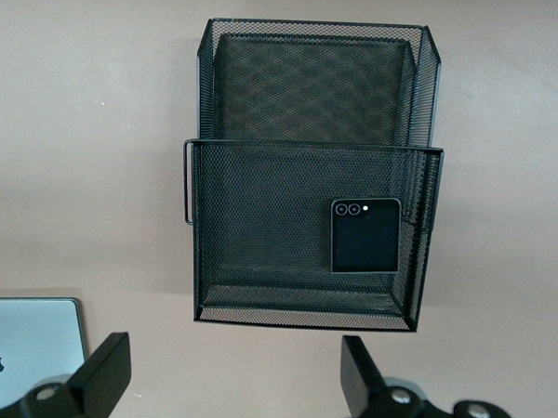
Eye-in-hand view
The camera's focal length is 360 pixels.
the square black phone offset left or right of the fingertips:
120 mm right.
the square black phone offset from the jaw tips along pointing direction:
216 mm.
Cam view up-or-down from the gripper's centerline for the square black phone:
Up.
